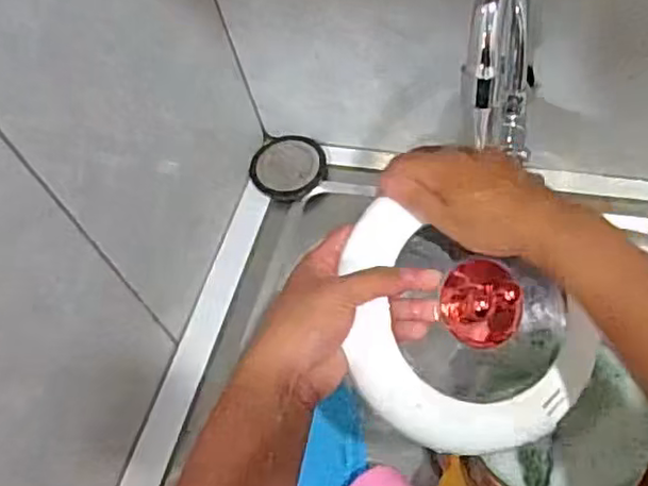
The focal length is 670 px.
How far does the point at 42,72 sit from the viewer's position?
0.417 metres

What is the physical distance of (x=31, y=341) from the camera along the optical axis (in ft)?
1.492

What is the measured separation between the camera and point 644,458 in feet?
1.593

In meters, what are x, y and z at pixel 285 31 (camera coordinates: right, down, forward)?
(-0.031, -0.195, 0.614)

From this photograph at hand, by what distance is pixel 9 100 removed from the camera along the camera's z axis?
0.398 metres

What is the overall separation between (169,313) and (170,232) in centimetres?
7.4

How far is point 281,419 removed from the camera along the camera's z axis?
0.395 meters

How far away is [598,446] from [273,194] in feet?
1.278

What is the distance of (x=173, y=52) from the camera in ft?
1.795

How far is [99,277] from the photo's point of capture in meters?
0.505

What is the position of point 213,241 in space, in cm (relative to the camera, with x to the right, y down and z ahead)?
(-10.1, -0.4, 67.6)

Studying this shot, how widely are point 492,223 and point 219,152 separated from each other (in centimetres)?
34.2

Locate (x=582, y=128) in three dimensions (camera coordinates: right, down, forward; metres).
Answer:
(0.247, -0.109, 0.601)

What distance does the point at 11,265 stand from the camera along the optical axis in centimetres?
42.4

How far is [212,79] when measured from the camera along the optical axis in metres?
0.617

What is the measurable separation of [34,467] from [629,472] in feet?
1.346
